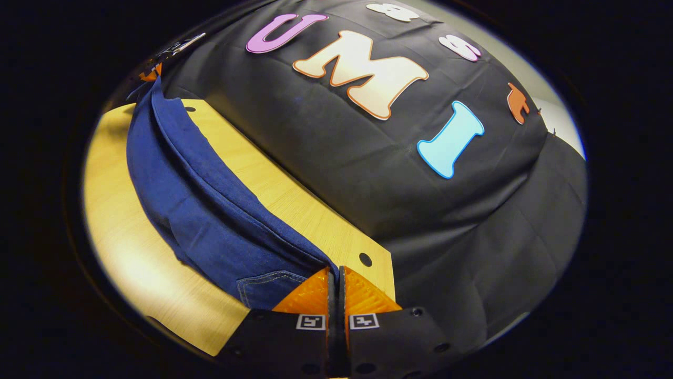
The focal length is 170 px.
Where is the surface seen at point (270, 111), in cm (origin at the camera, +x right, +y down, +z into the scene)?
(-20.0, -27.8, 42.3)

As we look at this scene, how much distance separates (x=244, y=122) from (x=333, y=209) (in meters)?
0.45

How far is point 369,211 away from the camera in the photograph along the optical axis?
54.1 centimetres

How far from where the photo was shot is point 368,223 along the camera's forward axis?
57.0 cm

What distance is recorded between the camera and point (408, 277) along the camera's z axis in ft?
2.09

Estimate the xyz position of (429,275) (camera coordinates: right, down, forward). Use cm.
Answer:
(40.3, 40.4, 57.1)

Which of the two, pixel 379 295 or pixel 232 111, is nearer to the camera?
pixel 379 295

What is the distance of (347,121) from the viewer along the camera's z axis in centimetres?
41.6

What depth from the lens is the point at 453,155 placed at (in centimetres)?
42.0

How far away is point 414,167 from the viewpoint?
45.2cm

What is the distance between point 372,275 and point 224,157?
0.56 m

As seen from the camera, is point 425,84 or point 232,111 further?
point 232,111

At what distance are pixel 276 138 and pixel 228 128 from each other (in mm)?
222

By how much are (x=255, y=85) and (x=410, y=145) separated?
524 mm

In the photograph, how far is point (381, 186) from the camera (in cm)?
49.1

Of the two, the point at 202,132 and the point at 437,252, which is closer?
the point at 202,132

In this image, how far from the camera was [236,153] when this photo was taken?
0.42m
